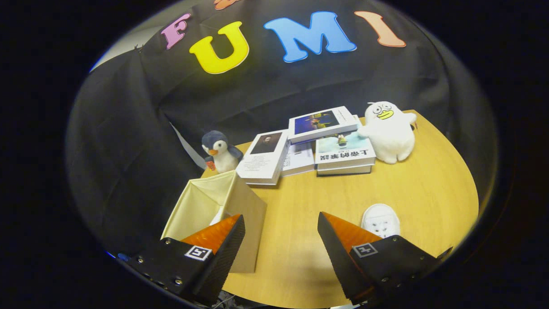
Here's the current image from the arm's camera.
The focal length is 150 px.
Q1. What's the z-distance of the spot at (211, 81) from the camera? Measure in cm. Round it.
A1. about 67 centimetres

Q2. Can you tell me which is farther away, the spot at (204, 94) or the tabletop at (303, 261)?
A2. the spot at (204, 94)

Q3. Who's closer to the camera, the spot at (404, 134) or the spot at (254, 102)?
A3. the spot at (404, 134)

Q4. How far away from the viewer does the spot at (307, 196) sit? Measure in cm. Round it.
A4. about 40 centimetres

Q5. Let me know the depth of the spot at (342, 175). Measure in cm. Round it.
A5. about 40 centimetres

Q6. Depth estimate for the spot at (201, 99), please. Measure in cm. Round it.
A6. about 76 centimetres

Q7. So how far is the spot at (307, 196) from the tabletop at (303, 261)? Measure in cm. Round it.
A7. about 21 centimetres

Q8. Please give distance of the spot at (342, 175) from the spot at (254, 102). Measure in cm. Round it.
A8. about 60 centimetres

